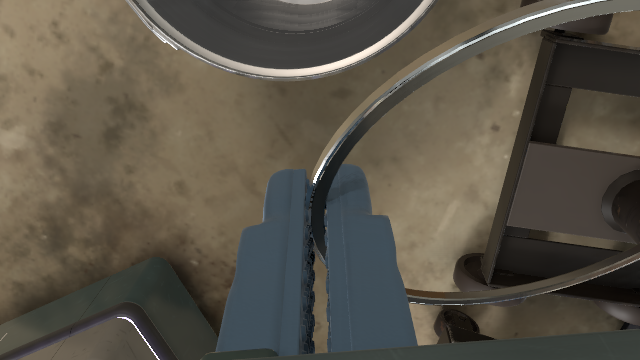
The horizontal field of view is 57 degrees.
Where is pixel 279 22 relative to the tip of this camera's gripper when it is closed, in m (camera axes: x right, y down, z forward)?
(-0.040, -0.163, 0.425)

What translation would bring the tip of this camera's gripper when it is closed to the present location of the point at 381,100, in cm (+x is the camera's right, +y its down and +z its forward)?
(1.2, -2.1, -4.9)

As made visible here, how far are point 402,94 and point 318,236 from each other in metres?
0.051

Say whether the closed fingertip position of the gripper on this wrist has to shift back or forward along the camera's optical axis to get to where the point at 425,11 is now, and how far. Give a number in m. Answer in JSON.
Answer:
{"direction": "forward", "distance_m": 0.267}

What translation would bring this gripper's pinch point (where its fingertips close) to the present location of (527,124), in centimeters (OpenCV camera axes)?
(22.2, -6.4, 46.3)

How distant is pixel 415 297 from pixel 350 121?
86mm

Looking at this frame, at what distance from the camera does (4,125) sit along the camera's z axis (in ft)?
2.468

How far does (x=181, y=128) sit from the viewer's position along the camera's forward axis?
0.744 meters

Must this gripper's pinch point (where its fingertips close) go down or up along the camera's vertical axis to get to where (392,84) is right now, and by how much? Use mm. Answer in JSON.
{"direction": "up", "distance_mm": 24}

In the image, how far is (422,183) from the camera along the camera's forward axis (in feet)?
2.484

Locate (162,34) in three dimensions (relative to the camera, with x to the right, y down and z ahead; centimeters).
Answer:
(-12.0, -11.1, 44.7)

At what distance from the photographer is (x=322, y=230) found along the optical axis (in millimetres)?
149

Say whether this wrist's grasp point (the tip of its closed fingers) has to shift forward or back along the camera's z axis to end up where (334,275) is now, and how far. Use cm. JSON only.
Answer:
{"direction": "back", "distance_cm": 5.0}

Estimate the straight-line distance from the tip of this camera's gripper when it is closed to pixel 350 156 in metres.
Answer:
0.587

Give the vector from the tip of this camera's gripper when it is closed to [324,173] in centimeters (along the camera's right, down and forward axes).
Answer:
(0.1, -0.7, -3.3)

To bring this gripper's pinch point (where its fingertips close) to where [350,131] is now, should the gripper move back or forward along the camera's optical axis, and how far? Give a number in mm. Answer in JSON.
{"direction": "back", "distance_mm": 43}

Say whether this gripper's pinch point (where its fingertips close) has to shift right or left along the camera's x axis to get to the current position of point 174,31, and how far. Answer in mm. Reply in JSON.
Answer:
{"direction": "left", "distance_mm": 113}

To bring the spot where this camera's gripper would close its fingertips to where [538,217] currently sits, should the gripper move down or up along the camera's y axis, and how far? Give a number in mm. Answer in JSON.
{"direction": "down", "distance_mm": 37}

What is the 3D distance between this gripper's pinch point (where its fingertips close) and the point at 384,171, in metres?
0.596
